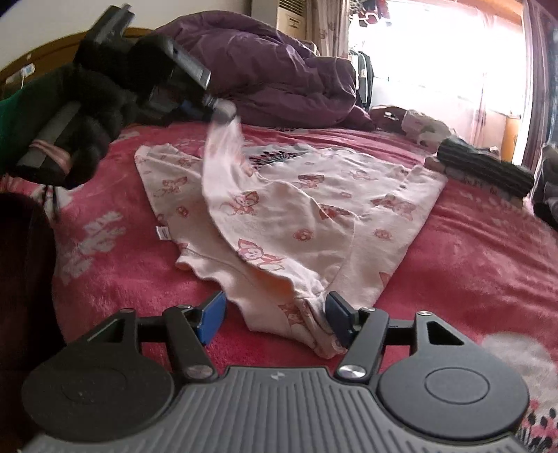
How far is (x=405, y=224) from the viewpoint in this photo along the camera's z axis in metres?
0.227

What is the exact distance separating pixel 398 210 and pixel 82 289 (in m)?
0.295

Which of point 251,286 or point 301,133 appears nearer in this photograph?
point 251,286

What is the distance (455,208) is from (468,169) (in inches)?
6.03

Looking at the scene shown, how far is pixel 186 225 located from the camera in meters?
0.228

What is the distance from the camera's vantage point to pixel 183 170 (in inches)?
13.08

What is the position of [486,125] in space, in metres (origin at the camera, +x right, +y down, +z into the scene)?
(2.630, -1.371, 2.243)

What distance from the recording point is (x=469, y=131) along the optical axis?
7.988 ft

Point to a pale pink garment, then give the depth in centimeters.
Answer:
(296, 209), 23.7 centimeters

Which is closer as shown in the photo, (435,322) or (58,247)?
(435,322)

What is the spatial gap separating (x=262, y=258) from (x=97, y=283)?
0.426ft

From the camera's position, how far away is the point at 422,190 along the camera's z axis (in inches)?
11.36

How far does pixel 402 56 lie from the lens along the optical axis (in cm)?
245.7

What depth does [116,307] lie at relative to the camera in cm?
14.3

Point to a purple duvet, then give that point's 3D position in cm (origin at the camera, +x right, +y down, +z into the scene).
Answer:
(279, 69), at (0.5, -51.1, 68.4)

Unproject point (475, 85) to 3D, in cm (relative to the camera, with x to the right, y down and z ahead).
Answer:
(247.5, -187.3, 211.5)

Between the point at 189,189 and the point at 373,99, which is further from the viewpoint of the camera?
the point at 373,99

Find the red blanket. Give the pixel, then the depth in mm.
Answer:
(470, 261), 187 mm

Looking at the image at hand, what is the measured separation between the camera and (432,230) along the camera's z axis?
0.752ft

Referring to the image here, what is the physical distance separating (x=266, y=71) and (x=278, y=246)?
27.65 inches
